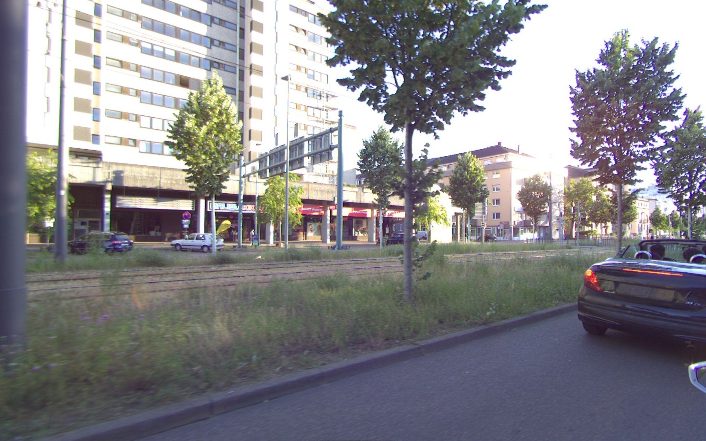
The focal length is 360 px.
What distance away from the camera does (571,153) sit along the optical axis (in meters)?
13.0

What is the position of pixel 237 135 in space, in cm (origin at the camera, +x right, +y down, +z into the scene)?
(-493, -351, 1506)

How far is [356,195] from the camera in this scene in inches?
1735

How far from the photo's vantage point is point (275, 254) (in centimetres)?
1560

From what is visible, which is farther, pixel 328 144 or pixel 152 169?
pixel 152 169

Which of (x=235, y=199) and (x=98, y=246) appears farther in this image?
(x=235, y=199)

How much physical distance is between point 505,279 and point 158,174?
102 ft

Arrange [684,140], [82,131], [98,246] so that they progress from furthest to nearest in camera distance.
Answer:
[82,131], [684,140], [98,246]

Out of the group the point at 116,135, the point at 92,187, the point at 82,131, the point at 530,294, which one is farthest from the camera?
the point at 116,135

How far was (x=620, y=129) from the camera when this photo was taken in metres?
11.2

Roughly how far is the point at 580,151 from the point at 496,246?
47.1ft

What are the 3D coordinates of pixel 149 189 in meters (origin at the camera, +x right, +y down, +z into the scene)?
(-21.02, -3.35, 36.85)

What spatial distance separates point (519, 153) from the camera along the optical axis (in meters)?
76.3

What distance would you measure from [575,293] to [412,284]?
8.20 feet

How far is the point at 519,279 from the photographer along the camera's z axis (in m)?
8.17

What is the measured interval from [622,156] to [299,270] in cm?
1072

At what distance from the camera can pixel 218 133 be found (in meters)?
14.1

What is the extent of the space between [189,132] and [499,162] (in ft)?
228

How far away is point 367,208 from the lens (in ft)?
154

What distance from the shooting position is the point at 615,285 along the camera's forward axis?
14.6 ft

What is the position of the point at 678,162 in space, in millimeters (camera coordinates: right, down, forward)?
(15875, -2849, 17801)

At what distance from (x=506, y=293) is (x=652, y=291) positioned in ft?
7.20

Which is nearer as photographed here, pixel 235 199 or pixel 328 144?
pixel 328 144
